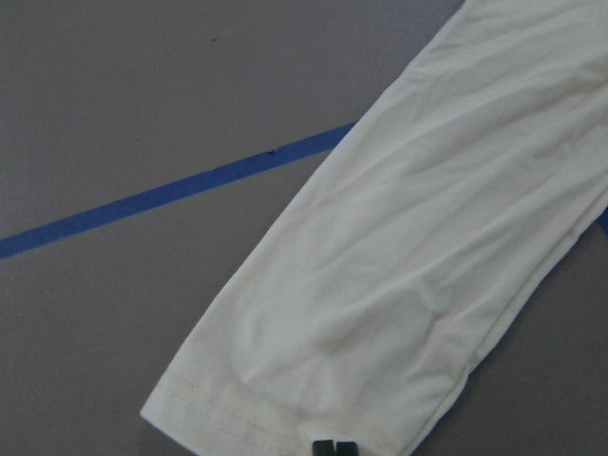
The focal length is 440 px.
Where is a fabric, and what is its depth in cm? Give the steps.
Pixel: (349, 332)
Endpoints: (321, 166), (513, 317)
Apparent size = √((513 − 321)² + (317 − 166)²) = 244 px
True size ≈ 11.0 cm
Depth = focal length × true size / apparent size = 440 × 11.0 / 244 = 19.8 cm
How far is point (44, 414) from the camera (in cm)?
18.7
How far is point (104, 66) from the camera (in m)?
0.241
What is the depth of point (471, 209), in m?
0.205
